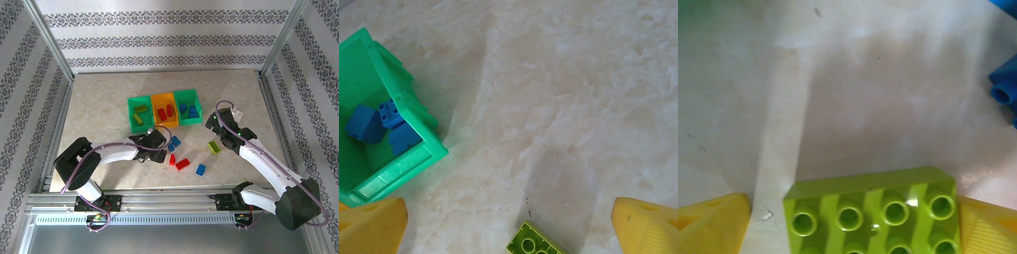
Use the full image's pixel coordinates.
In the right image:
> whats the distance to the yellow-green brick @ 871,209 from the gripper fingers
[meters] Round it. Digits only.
0.02
